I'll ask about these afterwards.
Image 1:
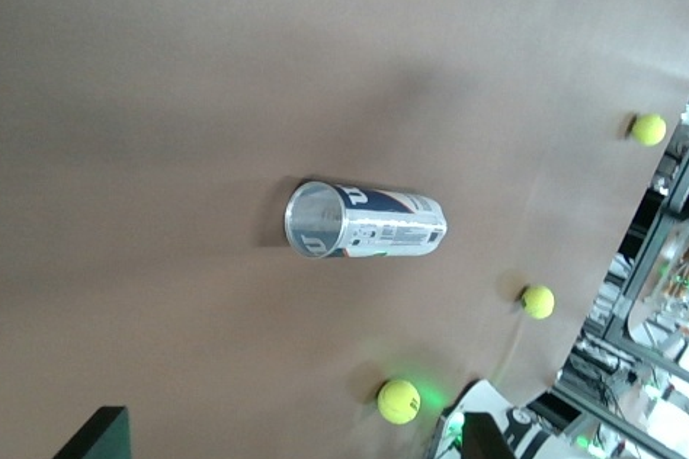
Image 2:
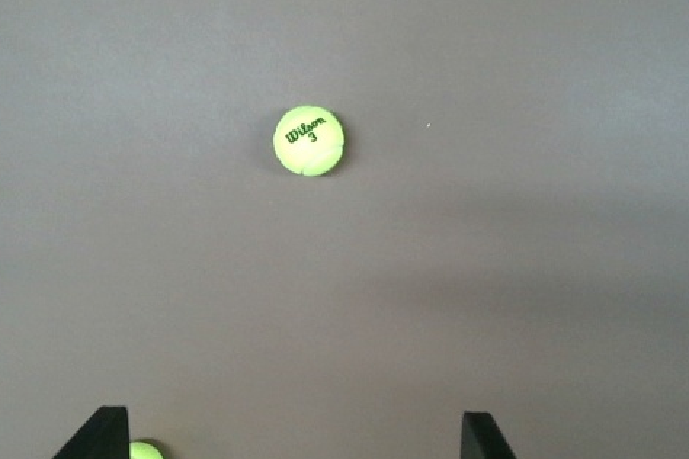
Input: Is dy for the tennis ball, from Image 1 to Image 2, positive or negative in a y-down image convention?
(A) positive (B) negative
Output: B
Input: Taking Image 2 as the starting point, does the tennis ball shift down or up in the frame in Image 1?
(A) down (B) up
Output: A
